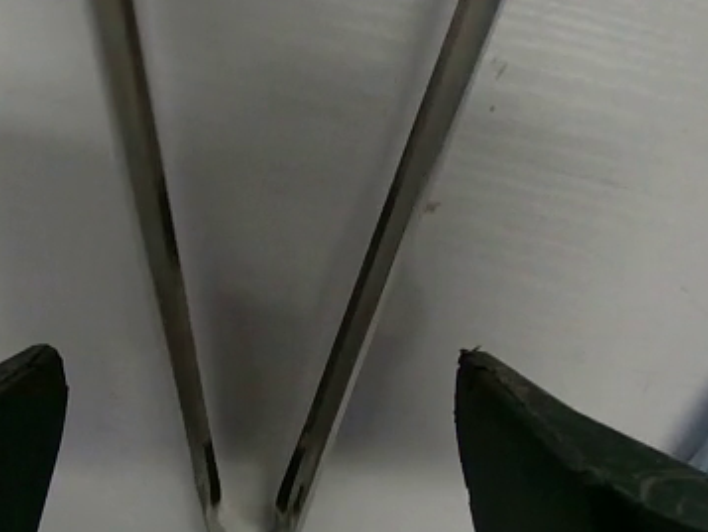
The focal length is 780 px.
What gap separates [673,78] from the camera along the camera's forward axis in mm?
145

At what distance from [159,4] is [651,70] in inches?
3.48

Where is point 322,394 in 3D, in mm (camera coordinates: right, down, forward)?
(-8, 30, 184)

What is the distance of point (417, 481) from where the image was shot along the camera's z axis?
199 mm

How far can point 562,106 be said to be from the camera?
14.7 centimetres

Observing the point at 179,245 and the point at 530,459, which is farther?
the point at 179,245

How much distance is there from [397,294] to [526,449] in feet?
0.222

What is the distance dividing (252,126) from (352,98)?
2.0 cm

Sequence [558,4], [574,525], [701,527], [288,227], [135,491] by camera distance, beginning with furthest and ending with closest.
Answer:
[135,491] > [288,227] > [558,4] > [574,525] > [701,527]

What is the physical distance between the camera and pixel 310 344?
176 mm

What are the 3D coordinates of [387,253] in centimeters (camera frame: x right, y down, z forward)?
(0.7, -0.3, 16.3)

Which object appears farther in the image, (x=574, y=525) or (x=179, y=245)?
(x=179, y=245)

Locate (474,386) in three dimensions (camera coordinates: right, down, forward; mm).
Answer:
(20, 20, 133)

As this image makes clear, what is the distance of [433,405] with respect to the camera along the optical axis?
7.29 inches

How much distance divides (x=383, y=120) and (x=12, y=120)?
2.82 inches

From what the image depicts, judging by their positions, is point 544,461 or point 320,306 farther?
point 320,306

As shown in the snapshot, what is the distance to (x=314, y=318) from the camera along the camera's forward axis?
0.172 m

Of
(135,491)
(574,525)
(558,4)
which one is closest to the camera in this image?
(574,525)

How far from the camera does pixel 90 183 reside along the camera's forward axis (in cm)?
15.4

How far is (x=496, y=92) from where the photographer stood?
146 millimetres

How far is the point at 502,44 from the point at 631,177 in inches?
1.48

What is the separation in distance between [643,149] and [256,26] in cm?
7.6

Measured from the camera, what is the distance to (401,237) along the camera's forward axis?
0.162 m
